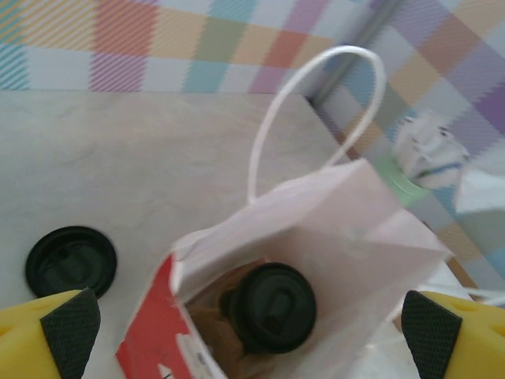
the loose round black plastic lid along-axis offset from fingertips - 8.4 inches
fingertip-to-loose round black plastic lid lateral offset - left: 8.0 inches
